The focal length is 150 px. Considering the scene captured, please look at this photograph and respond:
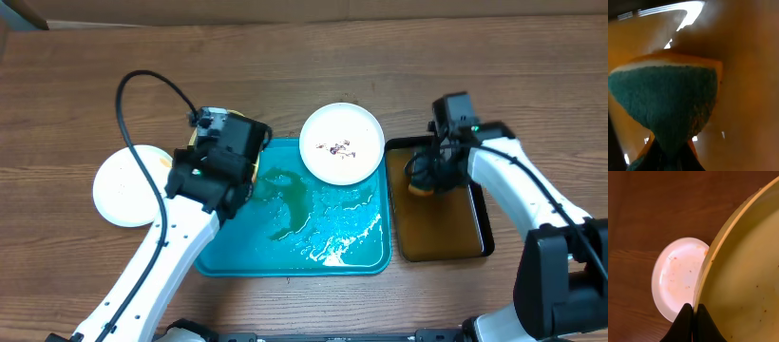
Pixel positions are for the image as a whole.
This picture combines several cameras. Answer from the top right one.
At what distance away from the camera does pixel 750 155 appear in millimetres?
153

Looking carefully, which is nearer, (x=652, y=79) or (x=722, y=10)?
(x=652, y=79)

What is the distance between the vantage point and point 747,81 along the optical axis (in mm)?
133

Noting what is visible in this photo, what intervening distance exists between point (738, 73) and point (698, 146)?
7.7cm

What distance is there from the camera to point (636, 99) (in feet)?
0.236

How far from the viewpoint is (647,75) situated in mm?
72

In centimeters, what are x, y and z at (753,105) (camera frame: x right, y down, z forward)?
(5.0, 1.7, 13.9)

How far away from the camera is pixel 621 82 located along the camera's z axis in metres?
0.073

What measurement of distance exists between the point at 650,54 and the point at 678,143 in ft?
0.256

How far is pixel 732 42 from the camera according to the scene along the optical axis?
0.405 feet

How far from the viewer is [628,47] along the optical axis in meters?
0.120

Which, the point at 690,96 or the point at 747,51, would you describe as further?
the point at 747,51

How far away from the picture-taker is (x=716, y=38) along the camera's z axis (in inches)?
4.80

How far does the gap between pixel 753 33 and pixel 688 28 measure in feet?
0.158

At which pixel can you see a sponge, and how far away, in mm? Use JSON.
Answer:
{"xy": [666, 99], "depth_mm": 71}

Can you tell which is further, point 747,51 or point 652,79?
point 747,51

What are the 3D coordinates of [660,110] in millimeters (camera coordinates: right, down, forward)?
(-15, 12, 71)

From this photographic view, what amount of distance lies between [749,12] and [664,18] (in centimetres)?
6.2
